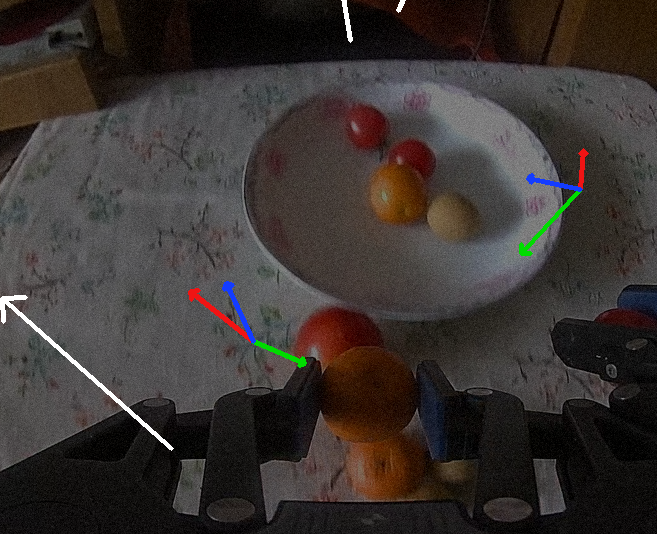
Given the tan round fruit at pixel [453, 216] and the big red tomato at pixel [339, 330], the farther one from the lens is the tan round fruit.
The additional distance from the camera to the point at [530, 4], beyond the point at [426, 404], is 30 centimetres.
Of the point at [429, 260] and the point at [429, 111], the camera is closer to the point at [429, 260].
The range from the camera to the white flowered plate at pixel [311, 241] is 26 centimetres.
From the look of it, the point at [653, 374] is 10 centimetres from the camera.
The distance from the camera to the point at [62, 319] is 25 centimetres.
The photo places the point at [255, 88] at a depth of 37 centimetres.
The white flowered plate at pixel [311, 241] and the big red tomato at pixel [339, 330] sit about 7 centimetres from each other.
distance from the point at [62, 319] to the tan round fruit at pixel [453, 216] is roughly 23 centimetres
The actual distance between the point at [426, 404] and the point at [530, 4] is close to 48 centimetres.
